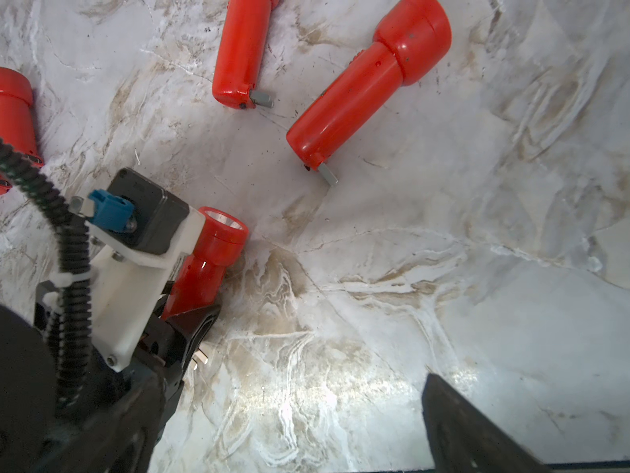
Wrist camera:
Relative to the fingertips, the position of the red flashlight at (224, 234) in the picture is higher.
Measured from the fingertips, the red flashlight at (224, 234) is 5 inches away.
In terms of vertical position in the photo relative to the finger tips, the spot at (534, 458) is further down.
